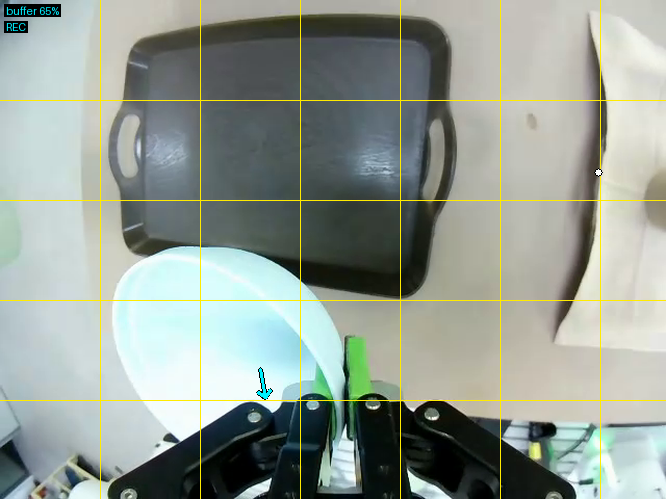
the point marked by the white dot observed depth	31.4 cm
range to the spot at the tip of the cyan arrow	16.6 cm
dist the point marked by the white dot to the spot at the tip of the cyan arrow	36.8 cm
